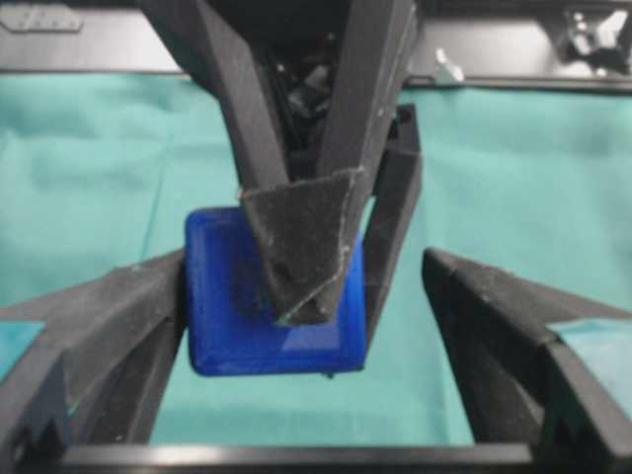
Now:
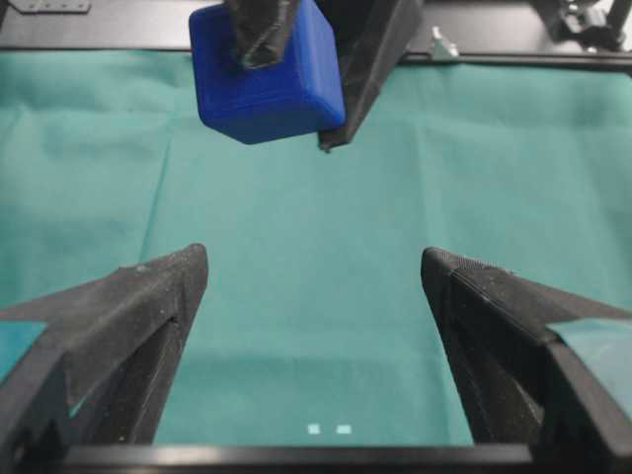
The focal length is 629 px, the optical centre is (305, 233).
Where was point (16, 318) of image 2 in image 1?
on the gripper
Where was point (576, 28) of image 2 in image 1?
[585, 49]
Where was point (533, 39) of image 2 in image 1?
[540, 61]
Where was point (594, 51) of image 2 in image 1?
[604, 74]
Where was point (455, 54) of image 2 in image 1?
[461, 78]
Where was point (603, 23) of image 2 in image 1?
[613, 44]
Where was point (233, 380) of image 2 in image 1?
[228, 434]
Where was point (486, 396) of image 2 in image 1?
on the gripper
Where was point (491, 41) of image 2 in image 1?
[497, 63]
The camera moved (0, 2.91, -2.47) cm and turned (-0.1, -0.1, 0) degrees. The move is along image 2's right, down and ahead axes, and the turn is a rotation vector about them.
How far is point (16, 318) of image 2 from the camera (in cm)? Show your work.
In image 1: it moves with the camera, so can't triangulate
Estimated depth ≈ 10.2 cm
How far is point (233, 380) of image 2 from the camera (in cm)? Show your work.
In image 1: (228, 434)
Lens distortion: small
With the camera's turn undone = (228, 434) rotated by (0.1, 0.1, 0) degrees = (229, 433)
Disparity in y = 433 − 380 = 53 px
Pixels from centre = 433 − 233 = 200 px
Depth = (focal length × move down − pixels from centre × move ahead) ÷ disparity = (629 × 2.91 − 200 × (-2.47)) ÷ 53 = (1830.39 − (-494)) ÷ 53 = 2324.39 ÷ 53 = 43.9 cm
